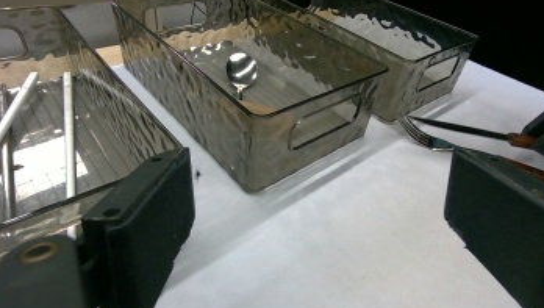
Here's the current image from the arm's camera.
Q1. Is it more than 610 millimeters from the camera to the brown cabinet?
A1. not found

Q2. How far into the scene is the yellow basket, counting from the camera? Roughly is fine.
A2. no yellow basket in this image

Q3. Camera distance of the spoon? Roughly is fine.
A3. about 383 millimeters

